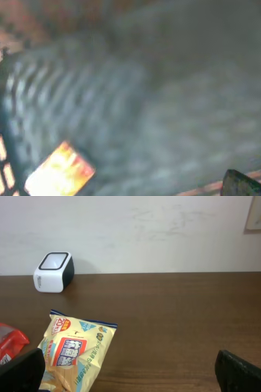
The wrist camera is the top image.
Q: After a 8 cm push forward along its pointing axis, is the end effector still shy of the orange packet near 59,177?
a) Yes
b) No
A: a
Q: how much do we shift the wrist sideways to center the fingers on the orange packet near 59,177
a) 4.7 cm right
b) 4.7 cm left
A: b
